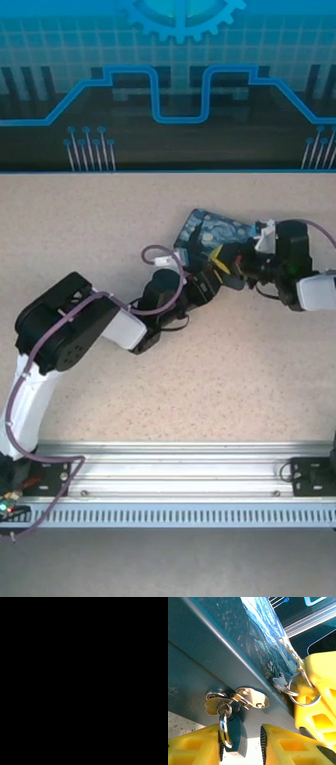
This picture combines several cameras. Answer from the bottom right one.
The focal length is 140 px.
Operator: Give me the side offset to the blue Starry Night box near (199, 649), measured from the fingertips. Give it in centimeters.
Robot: Left: 1.5 cm.
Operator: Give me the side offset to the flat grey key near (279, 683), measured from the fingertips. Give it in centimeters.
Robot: Right: 1.8 cm.
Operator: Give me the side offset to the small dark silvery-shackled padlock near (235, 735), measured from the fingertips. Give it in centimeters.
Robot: Left: 0.4 cm.
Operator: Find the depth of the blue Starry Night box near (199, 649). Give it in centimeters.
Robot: About 4.7 cm.
